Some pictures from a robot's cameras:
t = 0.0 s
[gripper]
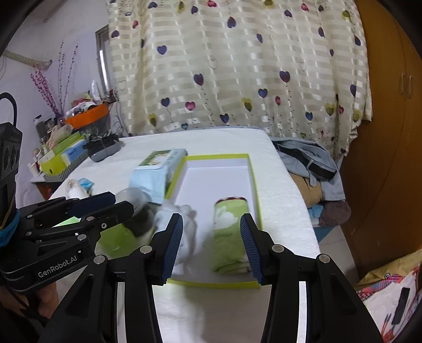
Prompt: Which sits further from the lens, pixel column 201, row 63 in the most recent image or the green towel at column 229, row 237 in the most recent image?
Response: Pixel column 201, row 63 in the most recent image lies farther out.

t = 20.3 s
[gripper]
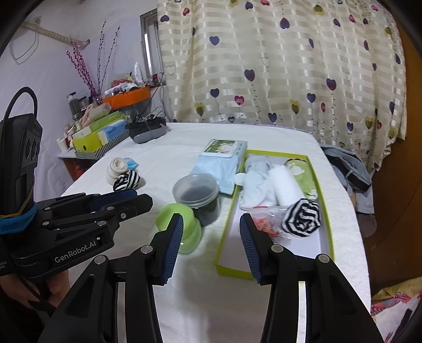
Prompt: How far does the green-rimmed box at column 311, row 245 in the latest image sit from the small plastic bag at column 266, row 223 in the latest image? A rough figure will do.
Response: Roughly 0.08 metres in a straight line.

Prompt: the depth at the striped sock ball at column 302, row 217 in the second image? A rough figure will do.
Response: Approximately 0.19 metres.

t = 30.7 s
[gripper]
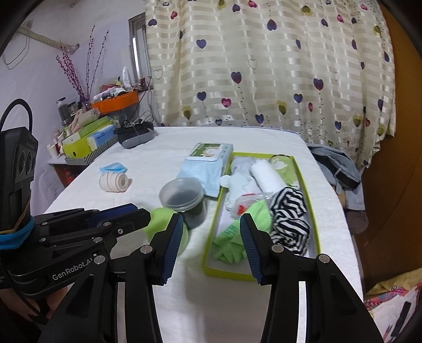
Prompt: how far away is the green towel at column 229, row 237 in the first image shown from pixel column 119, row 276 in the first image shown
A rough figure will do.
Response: It's about 0.15 metres.

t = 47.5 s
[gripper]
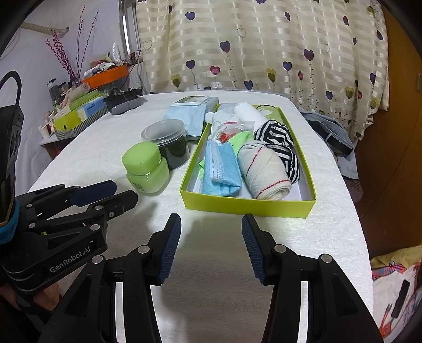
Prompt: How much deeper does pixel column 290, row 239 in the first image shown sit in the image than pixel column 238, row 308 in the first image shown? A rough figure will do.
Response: Around 0.07 metres deeper.

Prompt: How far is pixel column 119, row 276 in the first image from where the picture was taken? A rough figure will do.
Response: 0.06 metres or so.

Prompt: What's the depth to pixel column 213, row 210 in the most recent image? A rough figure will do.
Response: Roughly 0.18 metres from the viewpoint.

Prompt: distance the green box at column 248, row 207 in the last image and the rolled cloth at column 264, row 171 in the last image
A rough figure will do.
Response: About 0.04 metres, straight-line.

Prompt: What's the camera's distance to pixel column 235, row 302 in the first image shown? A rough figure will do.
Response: Approximately 0.15 metres.

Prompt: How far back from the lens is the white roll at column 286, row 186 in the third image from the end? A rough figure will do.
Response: The depth is 0.24 metres.

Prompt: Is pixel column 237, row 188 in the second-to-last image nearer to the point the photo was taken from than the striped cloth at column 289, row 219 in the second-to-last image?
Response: no

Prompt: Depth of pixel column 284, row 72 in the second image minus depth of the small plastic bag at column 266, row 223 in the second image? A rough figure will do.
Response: It's 0.37 metres deeper.

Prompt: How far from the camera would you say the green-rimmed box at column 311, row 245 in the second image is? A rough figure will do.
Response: Somewhere near 0.19 metres.

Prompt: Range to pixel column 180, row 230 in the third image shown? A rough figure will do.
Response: Around 0.11 metres.

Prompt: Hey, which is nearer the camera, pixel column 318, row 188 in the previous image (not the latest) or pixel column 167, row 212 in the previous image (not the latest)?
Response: Pixel column 167, row 212 in the previous image (not the latest) is nearer the lens.

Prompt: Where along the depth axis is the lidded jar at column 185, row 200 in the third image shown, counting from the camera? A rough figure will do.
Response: Maybe 0.23 metres.

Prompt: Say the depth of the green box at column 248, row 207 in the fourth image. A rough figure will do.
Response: 0.17 metres.

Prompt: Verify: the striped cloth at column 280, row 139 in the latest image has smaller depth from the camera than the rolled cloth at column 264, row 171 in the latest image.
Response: no

